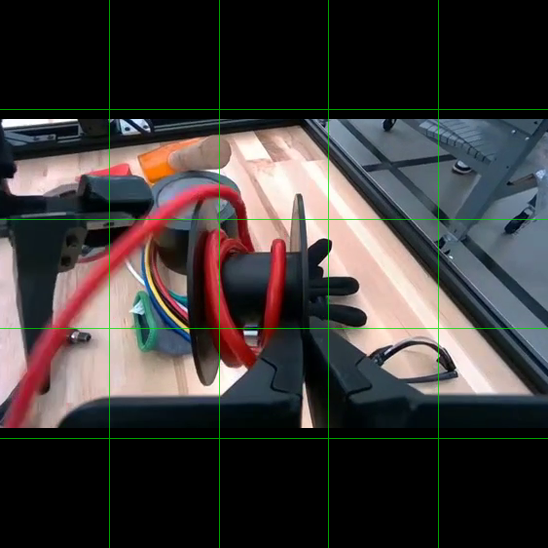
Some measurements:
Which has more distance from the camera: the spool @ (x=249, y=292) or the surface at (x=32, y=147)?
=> The surface at (x=32, y=147)
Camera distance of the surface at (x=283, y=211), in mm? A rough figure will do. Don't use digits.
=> Four hundred sixty millimetres
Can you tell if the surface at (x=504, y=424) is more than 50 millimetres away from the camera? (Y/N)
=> N
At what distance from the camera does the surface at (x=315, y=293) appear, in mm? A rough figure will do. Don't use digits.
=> Three hundred thirty-four millimetres
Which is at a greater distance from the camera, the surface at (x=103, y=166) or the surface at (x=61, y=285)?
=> The surface at (x=103, y=166)
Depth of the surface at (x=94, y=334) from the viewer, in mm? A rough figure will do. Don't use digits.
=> Three hundred thirteen millimetres
